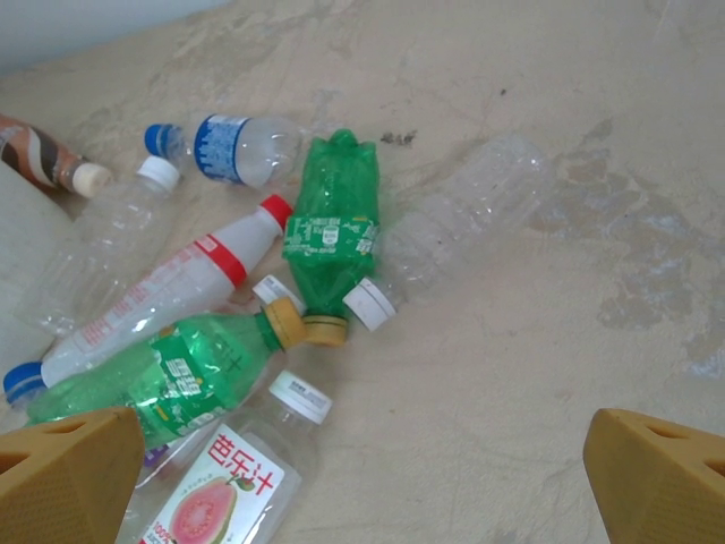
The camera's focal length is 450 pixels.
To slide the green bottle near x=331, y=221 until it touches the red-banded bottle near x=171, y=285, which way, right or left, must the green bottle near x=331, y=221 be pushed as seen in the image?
left

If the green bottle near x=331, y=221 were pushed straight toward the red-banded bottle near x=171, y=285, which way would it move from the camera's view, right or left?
left

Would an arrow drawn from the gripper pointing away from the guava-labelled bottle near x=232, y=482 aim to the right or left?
right

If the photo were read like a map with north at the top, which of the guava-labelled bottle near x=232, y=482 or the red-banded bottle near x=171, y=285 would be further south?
the guava-labelled bottle

